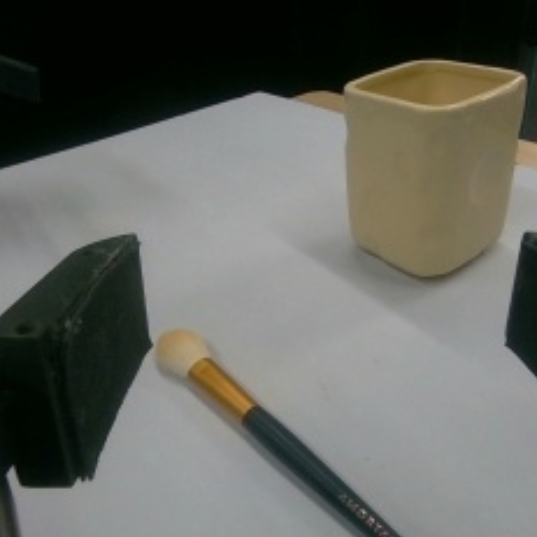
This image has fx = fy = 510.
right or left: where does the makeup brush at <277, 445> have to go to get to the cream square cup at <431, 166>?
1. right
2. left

1.

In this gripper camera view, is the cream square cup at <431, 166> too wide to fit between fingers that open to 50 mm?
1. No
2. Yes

2.

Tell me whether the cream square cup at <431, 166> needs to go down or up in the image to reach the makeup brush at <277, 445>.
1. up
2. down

2.

